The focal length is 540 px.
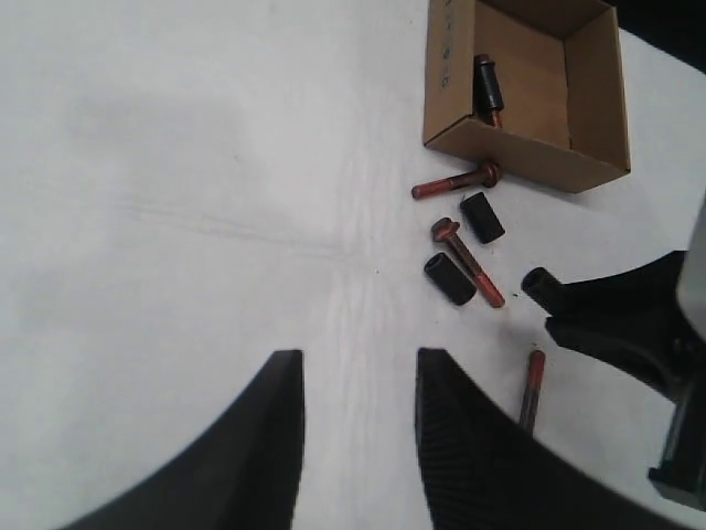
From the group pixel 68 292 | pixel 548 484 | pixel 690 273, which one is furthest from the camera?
pixel 68 292

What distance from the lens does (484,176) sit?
1.290ft

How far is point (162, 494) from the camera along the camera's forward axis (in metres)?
0.067

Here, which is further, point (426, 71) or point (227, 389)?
point (426, 71)

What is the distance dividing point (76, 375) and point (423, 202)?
23.3 cm

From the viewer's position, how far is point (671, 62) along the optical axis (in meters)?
0.570

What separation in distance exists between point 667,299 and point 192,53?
28.5 cm

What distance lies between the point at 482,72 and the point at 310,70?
0.136m

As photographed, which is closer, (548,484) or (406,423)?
(548,484)

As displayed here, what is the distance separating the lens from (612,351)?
27.1 cm

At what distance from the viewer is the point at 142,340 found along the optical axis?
275 mm

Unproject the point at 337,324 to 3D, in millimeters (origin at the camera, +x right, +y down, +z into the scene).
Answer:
(-10, 49, 325)

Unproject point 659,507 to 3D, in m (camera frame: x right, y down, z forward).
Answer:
(0.227, 0.197, 0.407)

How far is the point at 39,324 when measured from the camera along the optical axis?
0.256 metres

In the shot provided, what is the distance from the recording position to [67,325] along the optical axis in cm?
26.1

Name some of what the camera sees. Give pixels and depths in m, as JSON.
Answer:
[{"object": "box", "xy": [520, 155], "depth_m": 0.390}]

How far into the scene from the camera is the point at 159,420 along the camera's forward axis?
26.9cm

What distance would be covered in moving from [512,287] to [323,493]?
194mm
